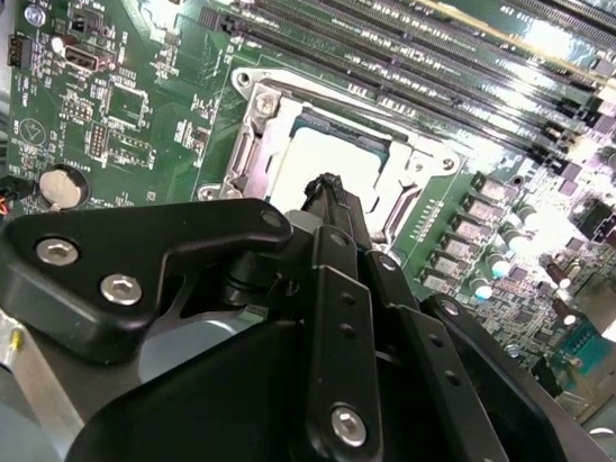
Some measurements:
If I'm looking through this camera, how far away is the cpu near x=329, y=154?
191 mm
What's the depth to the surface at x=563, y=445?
86 mm
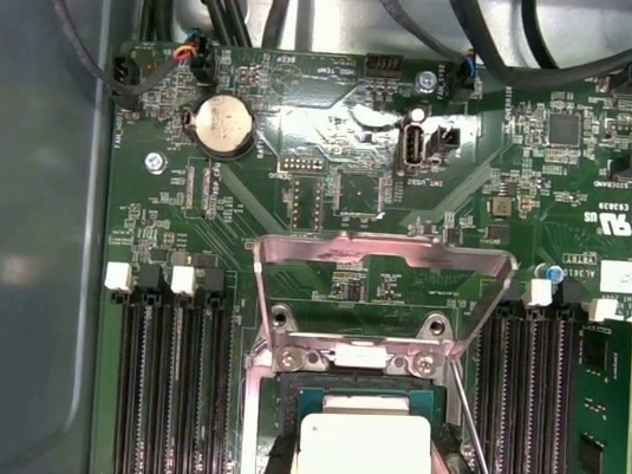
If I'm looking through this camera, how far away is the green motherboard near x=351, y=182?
169 mm
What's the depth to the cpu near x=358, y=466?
132 mm
